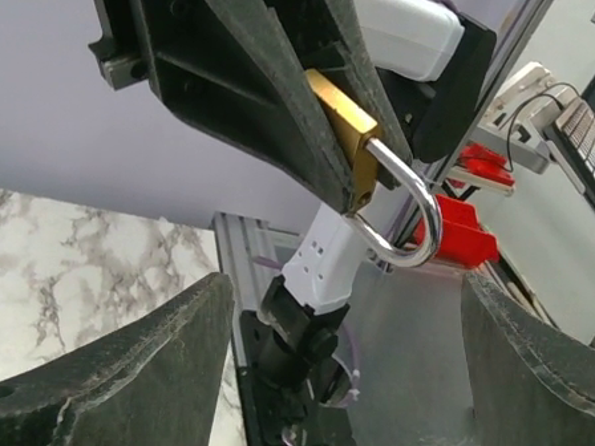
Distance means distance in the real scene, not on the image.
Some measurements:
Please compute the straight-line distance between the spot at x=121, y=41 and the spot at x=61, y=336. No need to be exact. 20 inches
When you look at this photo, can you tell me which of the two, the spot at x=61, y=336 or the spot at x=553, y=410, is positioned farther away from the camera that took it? The spot at x=61, y=336, it's more distant.
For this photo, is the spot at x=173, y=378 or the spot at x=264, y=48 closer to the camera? Going with the spot at x=173, y=378.
